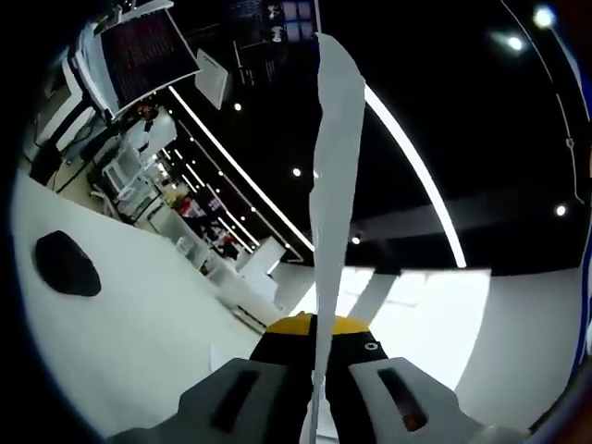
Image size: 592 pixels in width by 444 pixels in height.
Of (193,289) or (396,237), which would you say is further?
(396,237)

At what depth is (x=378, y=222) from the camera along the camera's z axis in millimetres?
2990

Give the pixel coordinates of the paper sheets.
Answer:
(333,185)

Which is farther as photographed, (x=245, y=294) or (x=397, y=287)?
(x=397, y=287)

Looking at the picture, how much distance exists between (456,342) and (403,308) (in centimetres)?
111.7

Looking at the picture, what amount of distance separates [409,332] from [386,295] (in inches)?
35.63

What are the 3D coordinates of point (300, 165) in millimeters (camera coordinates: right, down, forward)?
(-221, -961, 3173)

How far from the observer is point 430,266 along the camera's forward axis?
286.7 centimetres

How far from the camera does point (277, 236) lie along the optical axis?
19.421ft

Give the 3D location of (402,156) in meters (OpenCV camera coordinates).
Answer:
(1.031, -0.757, 1.995)

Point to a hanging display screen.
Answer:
(148, 46)

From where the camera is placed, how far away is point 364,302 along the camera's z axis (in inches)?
128.69

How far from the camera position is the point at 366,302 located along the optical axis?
127.01 inches

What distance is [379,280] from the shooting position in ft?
11.359

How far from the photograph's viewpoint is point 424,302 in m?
2.431

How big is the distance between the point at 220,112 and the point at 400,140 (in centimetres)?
346.4

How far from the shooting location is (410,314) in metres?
2.457

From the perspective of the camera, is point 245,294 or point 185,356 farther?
point 245,294

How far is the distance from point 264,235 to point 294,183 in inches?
129.77
